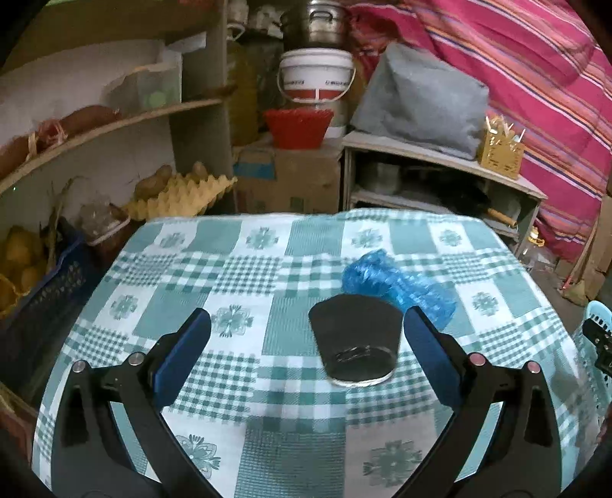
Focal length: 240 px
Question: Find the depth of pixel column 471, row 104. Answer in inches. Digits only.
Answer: 20.6

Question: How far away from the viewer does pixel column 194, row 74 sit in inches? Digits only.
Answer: 20.8

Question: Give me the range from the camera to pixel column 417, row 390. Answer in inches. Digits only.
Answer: 6.5

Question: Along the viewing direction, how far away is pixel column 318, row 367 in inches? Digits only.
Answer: 7.6

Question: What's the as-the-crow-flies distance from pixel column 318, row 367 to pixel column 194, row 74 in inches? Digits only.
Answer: 31.5

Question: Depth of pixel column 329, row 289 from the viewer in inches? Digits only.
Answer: 10.8

